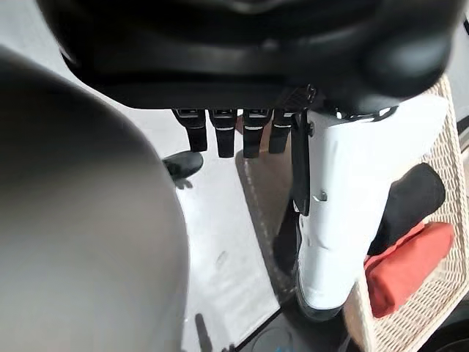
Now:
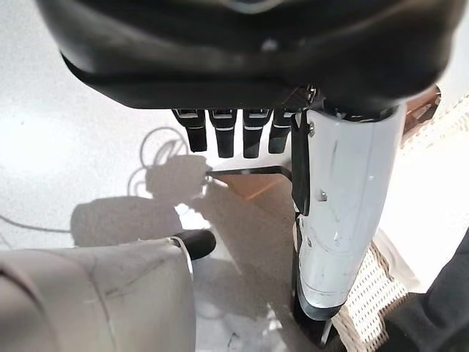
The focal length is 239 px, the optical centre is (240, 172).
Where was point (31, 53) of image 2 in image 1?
out of view
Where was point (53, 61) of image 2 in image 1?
out of view
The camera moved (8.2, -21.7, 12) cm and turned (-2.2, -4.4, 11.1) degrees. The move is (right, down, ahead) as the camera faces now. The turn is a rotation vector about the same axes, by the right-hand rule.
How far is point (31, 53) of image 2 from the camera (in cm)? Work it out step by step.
Same point in image 1: out of view, so can't triangulate
Depth ~ 45.4 cm
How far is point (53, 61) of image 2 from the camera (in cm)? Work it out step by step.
Same point in image 1: out of view, so can't triangulate
Depth ~ 46.4 cm
